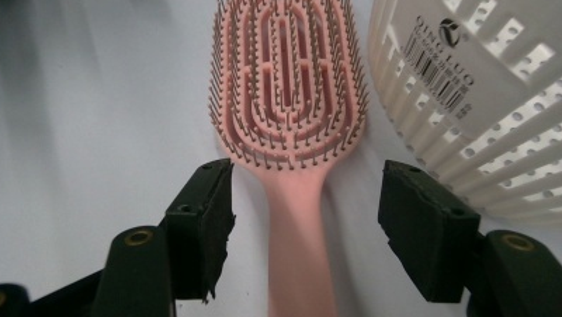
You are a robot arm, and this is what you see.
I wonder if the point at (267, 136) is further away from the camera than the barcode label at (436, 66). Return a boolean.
True
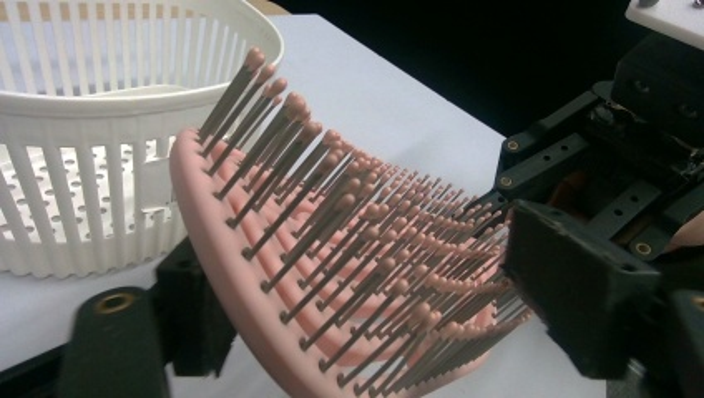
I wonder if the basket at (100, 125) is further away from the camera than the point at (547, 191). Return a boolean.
False
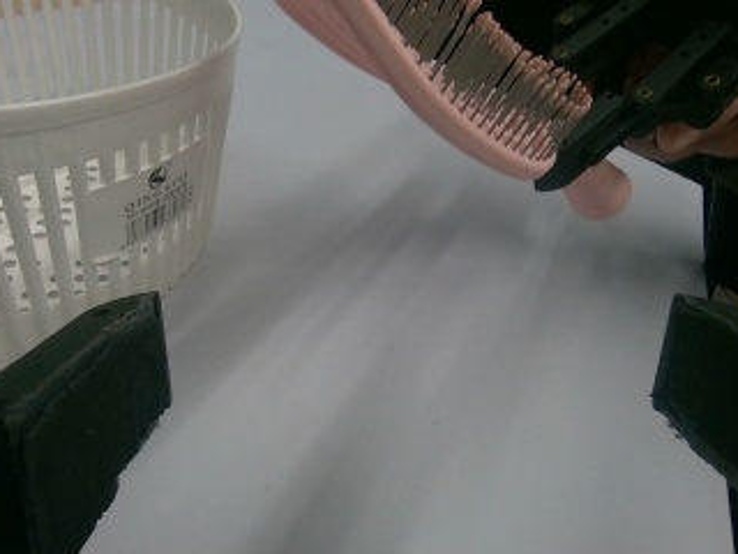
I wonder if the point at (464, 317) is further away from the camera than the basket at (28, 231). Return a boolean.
True
